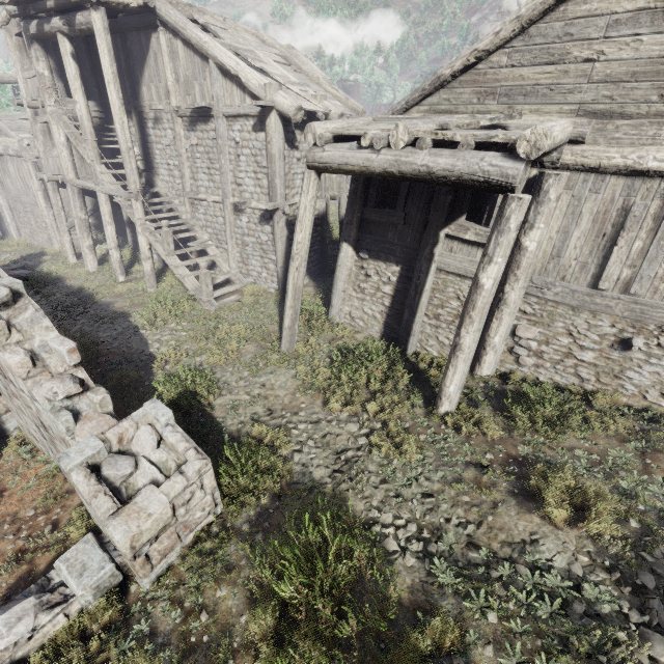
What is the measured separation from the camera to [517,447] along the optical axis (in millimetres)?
5941

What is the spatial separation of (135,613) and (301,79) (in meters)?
16.4

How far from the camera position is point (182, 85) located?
12.0m

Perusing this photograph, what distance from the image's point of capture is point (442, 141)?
20.7 ft

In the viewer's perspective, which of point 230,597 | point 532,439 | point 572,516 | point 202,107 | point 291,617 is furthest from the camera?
point 202,107

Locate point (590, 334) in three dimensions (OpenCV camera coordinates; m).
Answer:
(5.31, 0.05, 6.82)

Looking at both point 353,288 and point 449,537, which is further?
point 353,288

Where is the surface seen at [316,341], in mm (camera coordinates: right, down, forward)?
(-462, 302, 10188)

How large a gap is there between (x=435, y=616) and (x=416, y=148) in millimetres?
6986

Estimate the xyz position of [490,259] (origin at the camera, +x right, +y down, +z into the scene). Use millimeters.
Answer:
(2668, -1216, 5598)

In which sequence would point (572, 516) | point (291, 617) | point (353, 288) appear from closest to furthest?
point (291, 617)
point (572, 516)
point (353, 288)

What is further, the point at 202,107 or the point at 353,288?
the point at 202,107

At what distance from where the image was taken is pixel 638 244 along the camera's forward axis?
19.8 feet

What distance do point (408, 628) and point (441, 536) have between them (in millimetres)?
1383

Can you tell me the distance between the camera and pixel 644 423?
6145 mm

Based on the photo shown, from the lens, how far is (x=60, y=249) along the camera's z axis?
19125 millimetres

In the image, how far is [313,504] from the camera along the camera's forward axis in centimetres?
538

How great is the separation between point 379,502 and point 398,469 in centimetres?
74

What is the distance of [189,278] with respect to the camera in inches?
492

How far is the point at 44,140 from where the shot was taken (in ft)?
47.0

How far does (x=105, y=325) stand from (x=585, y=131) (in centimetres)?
1419

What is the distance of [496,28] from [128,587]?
36.5 feet

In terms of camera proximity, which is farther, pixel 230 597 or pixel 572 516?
pixel 572 516
